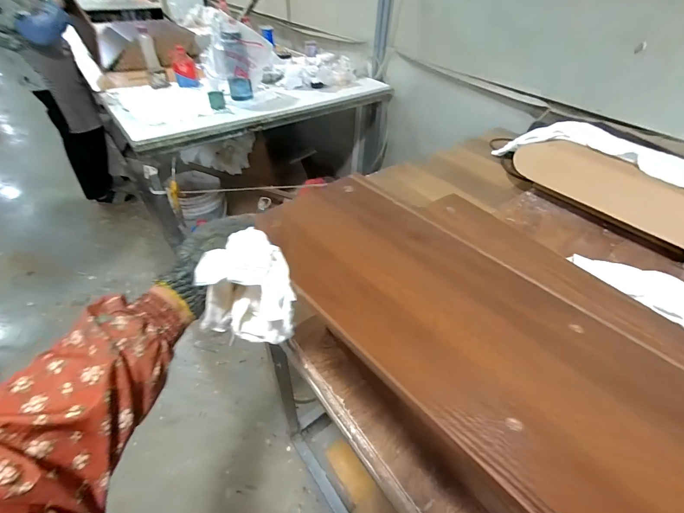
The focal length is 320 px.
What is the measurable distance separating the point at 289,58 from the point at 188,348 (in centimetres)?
144.5

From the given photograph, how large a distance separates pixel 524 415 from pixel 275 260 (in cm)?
25.3

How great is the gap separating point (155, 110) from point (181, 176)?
2.019 ft

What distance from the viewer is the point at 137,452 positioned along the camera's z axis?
1.16 meters

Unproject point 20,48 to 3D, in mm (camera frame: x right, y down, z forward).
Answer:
(-1238, -803, 1233)

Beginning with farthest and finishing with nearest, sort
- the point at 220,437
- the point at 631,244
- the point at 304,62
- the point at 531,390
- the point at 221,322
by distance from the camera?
the point at 304,62, the point at 220,437, the point at 631,244, the point at 221,322, the point at 531,390

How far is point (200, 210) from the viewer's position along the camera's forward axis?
159.8 centimetres

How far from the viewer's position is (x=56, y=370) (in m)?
0.25

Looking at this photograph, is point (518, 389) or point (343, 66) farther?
point (343, 66)

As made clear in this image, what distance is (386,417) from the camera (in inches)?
17.79

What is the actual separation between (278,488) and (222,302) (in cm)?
105.1

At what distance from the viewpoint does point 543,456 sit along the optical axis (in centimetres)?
22.4

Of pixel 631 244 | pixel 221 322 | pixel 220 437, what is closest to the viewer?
pixel 221 322

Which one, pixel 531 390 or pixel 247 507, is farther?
pixel 247 507

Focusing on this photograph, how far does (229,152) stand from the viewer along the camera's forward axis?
159.9cm

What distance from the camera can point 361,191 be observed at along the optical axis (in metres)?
0.46

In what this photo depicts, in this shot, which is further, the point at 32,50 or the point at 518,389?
the point at 32,50

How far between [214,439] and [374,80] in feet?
5.76

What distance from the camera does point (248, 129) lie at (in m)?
1.22

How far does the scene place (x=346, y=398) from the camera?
1.549ft

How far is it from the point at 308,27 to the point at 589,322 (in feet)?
7.03

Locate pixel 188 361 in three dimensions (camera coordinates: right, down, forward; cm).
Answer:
(-65.7, 44.9, 136.9)

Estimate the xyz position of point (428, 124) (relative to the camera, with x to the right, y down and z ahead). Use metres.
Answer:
(0.421, -0.647, 1.565)
